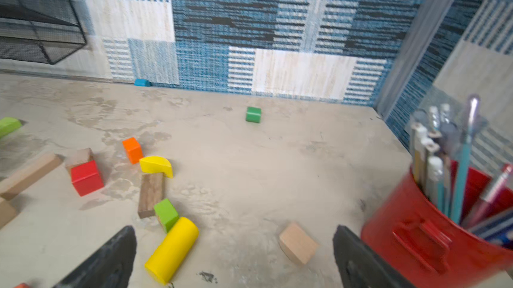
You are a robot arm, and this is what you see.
(1) Grasp planning: width of the yellow cylinder seen at 162,265 (cm)? No need to be exact.
Solution: 3cm
(2) What's the depth to the yellow cylinder seen at 162,265 (cm)? No need to be exact.
Solution: 20cm
